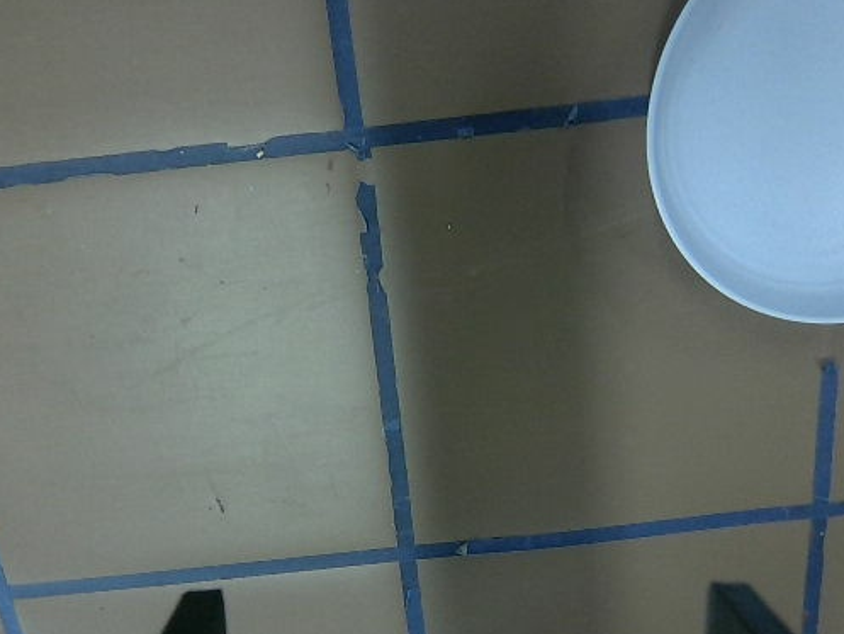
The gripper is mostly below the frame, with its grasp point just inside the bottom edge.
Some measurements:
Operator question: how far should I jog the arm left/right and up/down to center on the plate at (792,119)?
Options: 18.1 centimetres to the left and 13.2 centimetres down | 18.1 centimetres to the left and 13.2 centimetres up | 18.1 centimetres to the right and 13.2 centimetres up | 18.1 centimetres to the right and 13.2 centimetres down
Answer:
18.1 centimetres to the right and 13.2 centimetres up
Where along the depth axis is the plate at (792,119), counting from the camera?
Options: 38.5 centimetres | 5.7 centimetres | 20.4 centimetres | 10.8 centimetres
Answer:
38.5 centimetres
